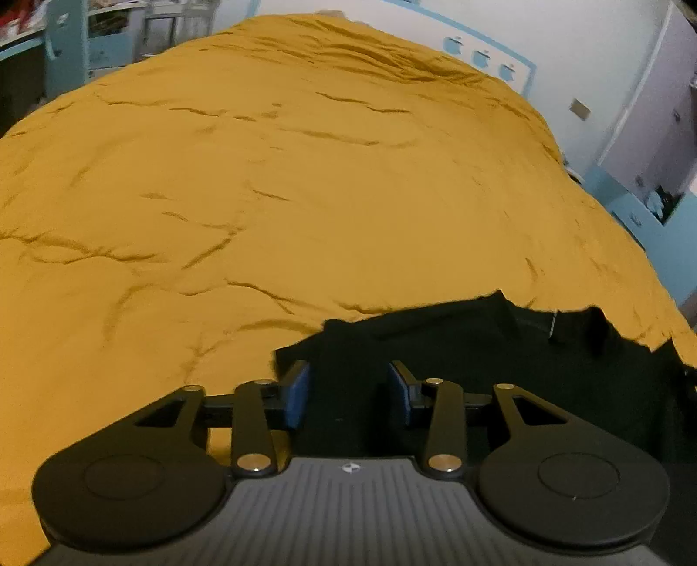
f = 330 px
How far does the surface at (242, 289) lie from the point of view of this shot? No need to be exact. Say it as you would aloud.

Two hundred twenty-four millimetres.

Length of the straight line joining the surface at (452, 94) and the surface at (303, 183)? No need to be exact. Say it as you would aloud.

One thousand two hundred seventeen millimetres.

distance camera the surface at (171, 441)
No need to be exact. Say it as you would aloud.

Sixty-four millimetres.

distance from the surface at (171, 441) to the surface at (573, 136)? No need to be exact. Say it as you would aloud.

Two thousand three hundred ninety-five millimetres.

Length of the straight line joining the surface at (119, 408) and the surface at (383, 537)? No need to be exact. Say it as you would aloud.

One hundred fifty-nine millimetres.

